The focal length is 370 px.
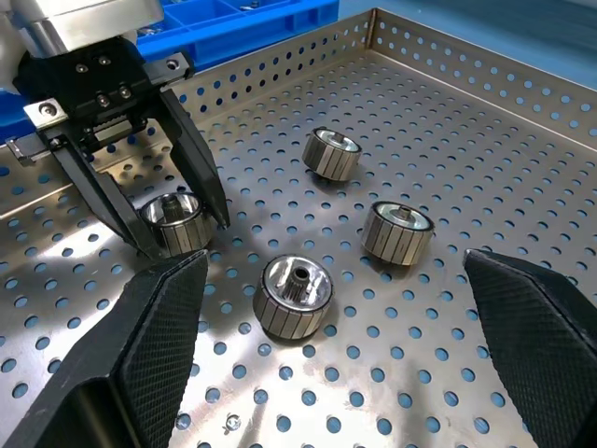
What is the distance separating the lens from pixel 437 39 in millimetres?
335

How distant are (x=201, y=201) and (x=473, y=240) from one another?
0.16 metres

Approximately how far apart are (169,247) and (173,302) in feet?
0.40

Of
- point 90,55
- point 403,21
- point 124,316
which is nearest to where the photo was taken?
point 124,316

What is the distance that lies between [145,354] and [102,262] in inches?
6.34

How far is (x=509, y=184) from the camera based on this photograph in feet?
0.83

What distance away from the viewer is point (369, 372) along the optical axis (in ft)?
0.55

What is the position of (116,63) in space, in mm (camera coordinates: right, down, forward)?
(-81, -73, 164)

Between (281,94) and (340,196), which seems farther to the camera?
(281,94)

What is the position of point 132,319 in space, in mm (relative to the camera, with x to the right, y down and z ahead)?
(-29, 17, 65)

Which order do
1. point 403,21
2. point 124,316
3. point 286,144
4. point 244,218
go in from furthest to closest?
1. point 403,21
2. point 286,144
3. point 244,218
4. point 124,316

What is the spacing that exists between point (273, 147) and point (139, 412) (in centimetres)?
23.1

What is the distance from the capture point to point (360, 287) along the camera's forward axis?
0.650 feet

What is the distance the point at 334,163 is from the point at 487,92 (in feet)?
0.61

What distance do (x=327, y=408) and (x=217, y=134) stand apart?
20.7 centimetres

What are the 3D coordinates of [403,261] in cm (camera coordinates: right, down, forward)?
(5.7, 2.0, 19.2)

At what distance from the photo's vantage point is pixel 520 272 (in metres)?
0.08

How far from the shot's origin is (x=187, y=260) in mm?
90

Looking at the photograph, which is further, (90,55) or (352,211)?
(352,211)

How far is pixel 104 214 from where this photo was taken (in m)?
0.17

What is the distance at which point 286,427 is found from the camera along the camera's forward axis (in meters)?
0.15

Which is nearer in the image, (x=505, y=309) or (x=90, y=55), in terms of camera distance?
(x=505, y=309)

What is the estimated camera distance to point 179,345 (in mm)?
78
